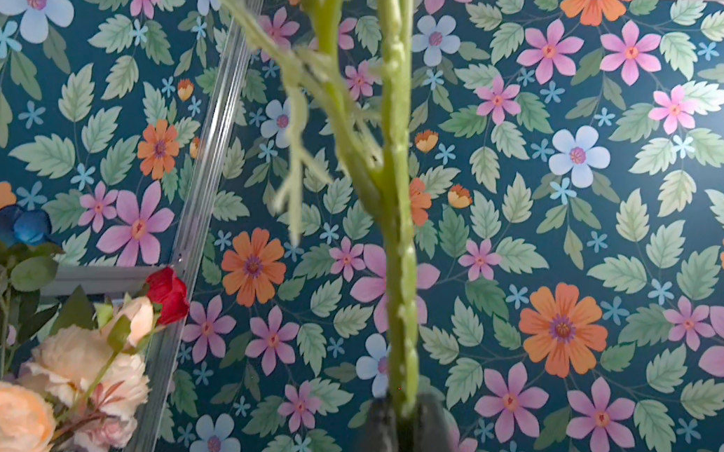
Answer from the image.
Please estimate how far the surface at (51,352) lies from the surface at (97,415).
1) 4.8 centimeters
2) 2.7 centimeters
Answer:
1
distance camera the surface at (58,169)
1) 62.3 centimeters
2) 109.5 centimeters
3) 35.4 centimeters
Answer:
1
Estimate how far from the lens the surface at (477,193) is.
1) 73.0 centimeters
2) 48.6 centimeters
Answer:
1
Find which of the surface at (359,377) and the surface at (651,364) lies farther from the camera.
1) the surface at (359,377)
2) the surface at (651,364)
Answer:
1
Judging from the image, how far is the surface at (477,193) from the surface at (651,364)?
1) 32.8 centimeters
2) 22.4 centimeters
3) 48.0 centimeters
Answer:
1
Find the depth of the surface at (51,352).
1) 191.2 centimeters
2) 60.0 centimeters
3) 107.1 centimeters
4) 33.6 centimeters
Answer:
4
